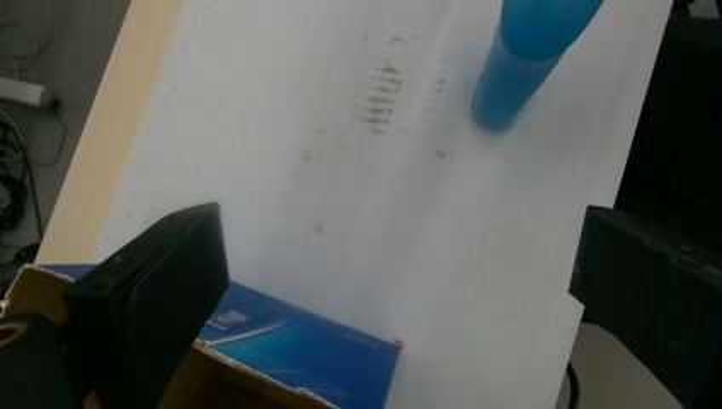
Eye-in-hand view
Q: Compared with the bottle seen at (523, 58), is the spot at (324, 86) closer to the camera? Yes or no?
A: no
Q: Please tell me the depth of the box seen at (298, 346) as seen from the camera.
A: 0.270 m
Q: What's the extra depth of the spot at (520, 278) beyond the spot at (208, 299)?
A: 0.253 m
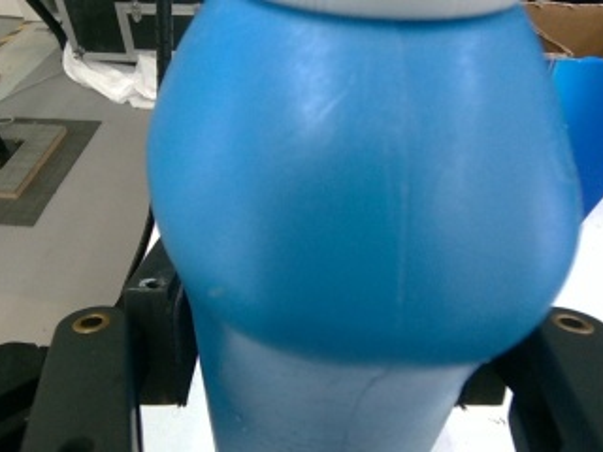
Q: Compared with the blue bottle seen at (368, 189), is the spot at (97, 87) closer to the camera? Yes or no?
A: no
Q: Please tell me the depth of the spot at (315, 432) as seen from the camera.
A: 0.069 m
Q: What's the extra depth of the spot at (127, 53) beyond the spot at (59, 136)?
A: 0.238 m
